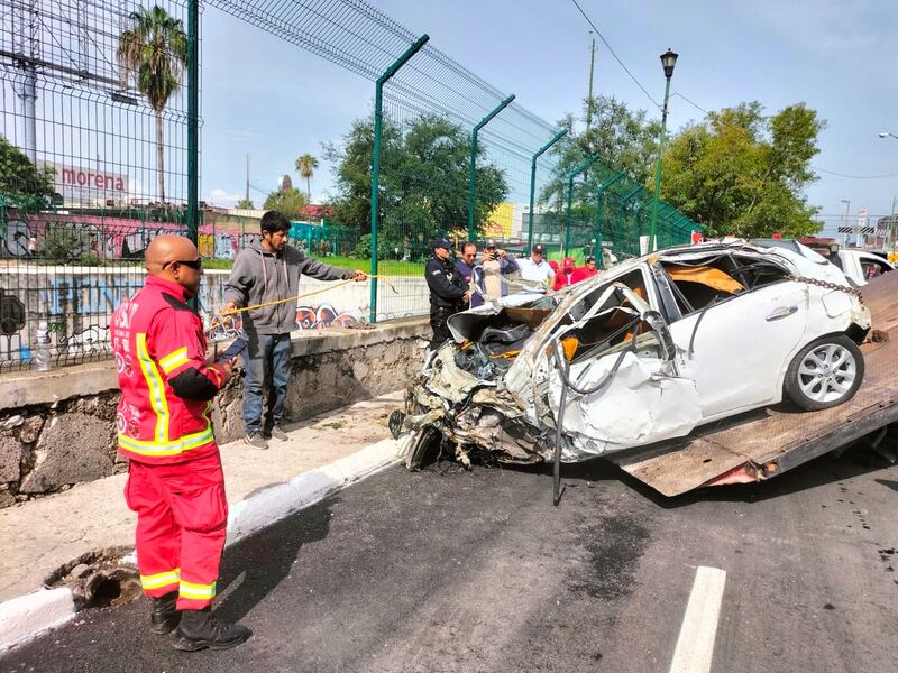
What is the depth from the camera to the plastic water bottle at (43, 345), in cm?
457.4
